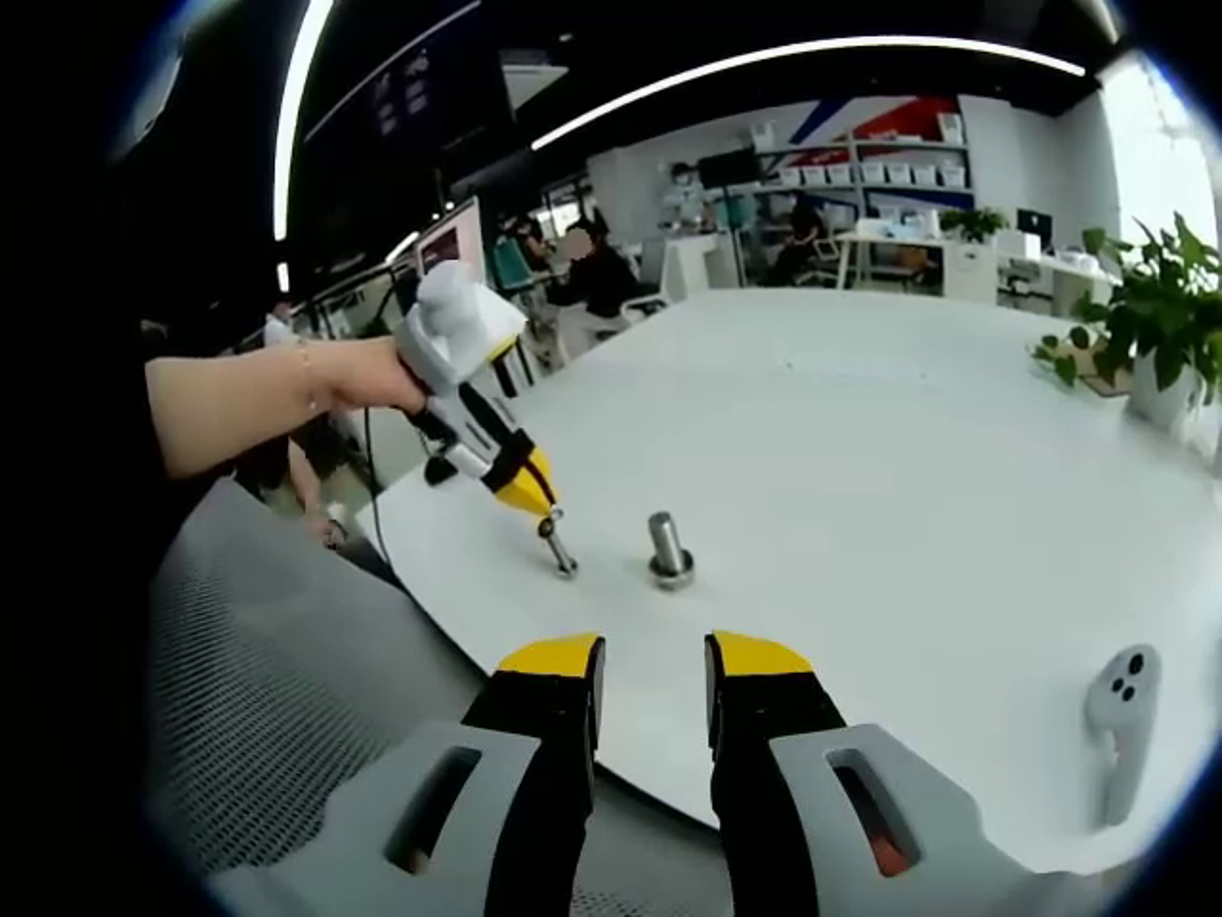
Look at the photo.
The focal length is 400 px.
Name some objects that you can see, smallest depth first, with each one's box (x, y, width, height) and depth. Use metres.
- silver metal bolt: [649, 512, 46, 78]; 0.307 m
- silver metal bolt: [537, 512, 42, 67]; 0.349 m
- computer monitor: [416, 199, 73, 86]; 0.733 m
- computer monitor: [697, 147, 63, 42]; 3.284 m
- white storage bin: [886, 162, 27, 23]; 3.314 m
- white shelving unit: [706, 138, 268, 76]; 3.480 m

